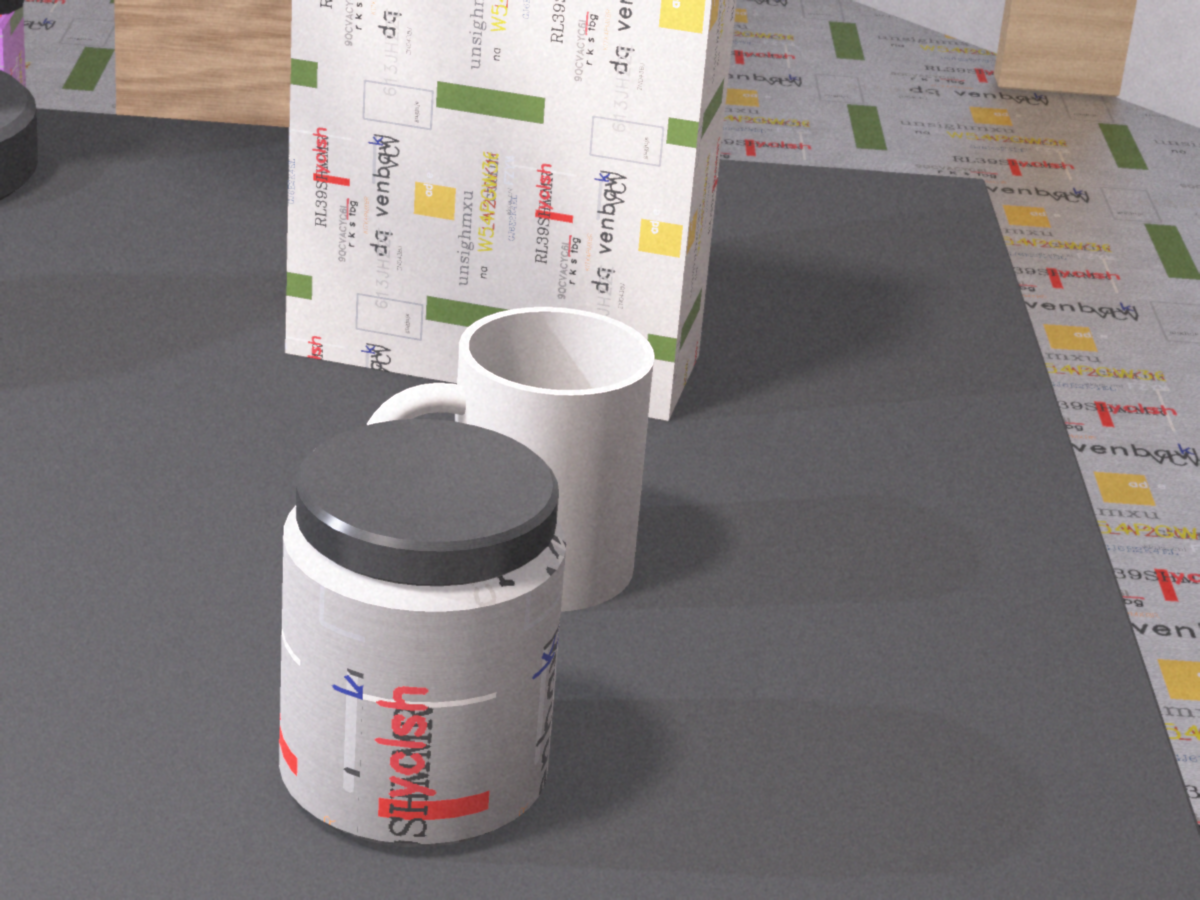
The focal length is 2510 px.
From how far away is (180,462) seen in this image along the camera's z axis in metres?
0.96

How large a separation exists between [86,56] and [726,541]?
2614mm

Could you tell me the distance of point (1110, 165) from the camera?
332.0 cm

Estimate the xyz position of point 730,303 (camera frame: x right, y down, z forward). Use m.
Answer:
(0.058, -0.066, 1.126)

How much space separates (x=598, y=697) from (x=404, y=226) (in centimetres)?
25.1

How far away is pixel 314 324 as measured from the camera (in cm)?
103.8

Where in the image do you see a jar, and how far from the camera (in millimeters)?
(420, 631), 720 millimeters

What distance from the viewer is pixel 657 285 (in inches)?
39.16

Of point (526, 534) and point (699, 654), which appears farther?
point (699, 654)

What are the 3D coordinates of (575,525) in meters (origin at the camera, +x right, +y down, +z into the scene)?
(-0.009, 0.026, 0.873)

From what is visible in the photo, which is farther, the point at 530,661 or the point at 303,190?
the point at 303,190

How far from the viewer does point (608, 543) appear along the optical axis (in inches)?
34.83

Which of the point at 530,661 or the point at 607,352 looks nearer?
the point at 530,661

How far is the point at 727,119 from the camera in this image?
336.1 cm

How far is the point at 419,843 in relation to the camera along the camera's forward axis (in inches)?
29.80

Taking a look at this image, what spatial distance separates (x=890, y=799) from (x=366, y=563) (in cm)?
19.9

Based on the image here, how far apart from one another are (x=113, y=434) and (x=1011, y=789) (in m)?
0.38

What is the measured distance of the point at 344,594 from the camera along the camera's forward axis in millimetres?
721
